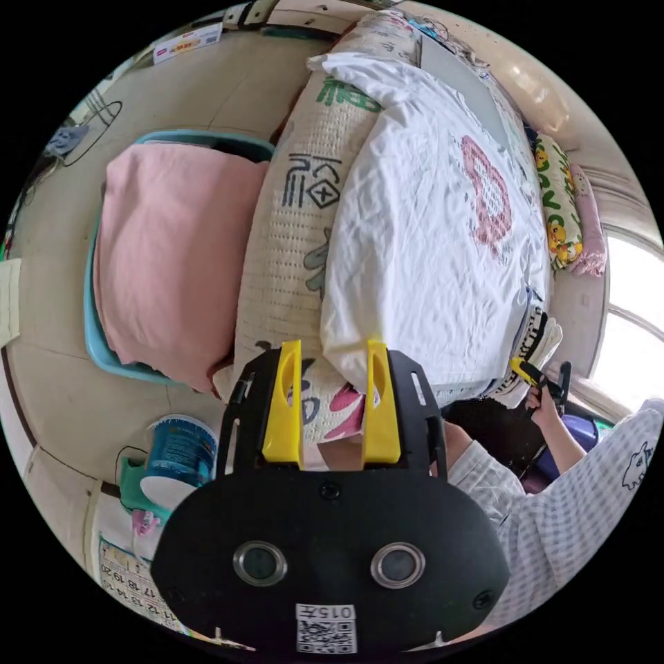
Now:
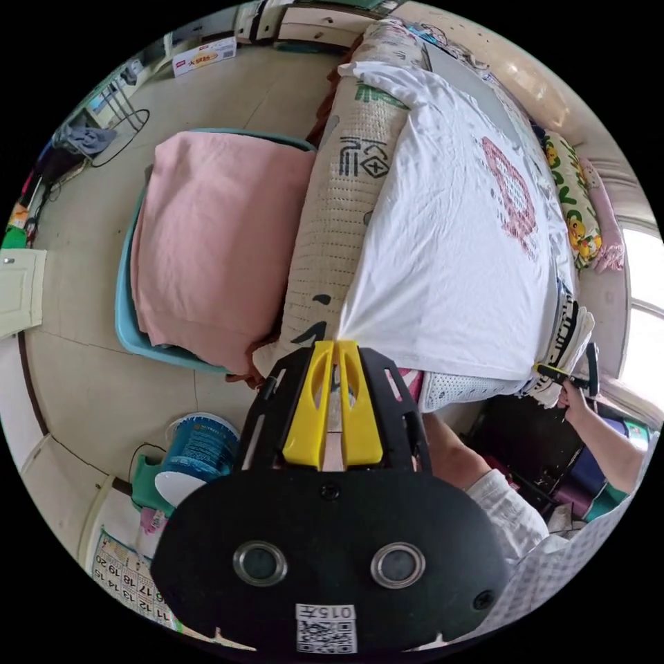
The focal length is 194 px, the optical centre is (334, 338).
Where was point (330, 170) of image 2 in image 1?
[273, 199]
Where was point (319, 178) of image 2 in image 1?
[263, 206]
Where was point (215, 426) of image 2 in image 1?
[189, 427]
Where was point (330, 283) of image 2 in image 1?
[270, 330]
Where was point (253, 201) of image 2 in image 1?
[201, 226]
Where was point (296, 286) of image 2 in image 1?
[241, 326]
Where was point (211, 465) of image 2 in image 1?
[190, 466]
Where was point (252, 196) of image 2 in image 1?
[200, 221]
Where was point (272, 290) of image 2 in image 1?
[225, 317]
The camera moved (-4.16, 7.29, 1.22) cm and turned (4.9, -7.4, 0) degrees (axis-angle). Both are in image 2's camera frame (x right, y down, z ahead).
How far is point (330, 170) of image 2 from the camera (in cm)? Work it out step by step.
In image 1: (273, 199)
Lens distortion: too large to triangulate
Depth ≈ 20.2 cm
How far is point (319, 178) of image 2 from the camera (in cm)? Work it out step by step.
In image 1: (263, 206)
Lens distortion: too large to triangulate
Depth ≈ 21.5 cm
